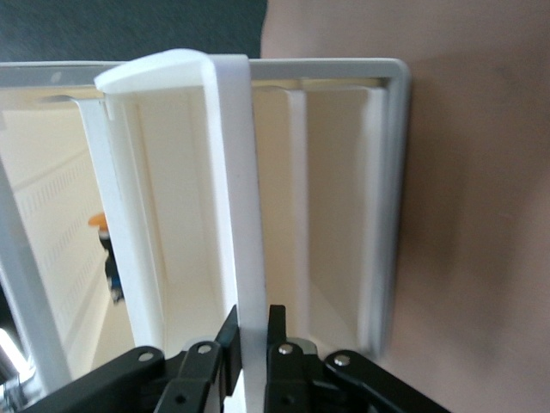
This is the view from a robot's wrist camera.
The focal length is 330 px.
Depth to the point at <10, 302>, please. 0.217 metres.
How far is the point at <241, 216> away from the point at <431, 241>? 0.186 metres.
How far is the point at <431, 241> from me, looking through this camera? 0.254 metres.
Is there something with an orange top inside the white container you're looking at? Yes, on the left side.
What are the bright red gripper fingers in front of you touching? The gripper fingers are black, not red.
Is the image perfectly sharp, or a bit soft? A bit soft.
